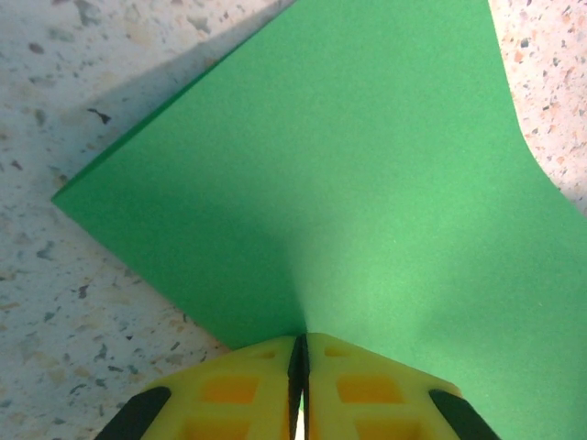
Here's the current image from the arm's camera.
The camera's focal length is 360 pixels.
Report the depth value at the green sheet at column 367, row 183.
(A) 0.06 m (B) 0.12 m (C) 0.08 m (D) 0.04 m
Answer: C
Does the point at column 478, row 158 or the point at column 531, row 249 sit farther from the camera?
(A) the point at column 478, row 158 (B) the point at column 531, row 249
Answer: B
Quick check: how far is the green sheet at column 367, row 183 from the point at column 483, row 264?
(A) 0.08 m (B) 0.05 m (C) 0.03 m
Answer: B
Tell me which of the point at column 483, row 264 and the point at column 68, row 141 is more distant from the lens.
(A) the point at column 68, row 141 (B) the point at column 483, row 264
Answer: B
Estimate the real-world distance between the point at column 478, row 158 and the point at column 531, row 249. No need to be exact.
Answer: 0.04 m
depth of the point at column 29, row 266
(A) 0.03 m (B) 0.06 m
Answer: B
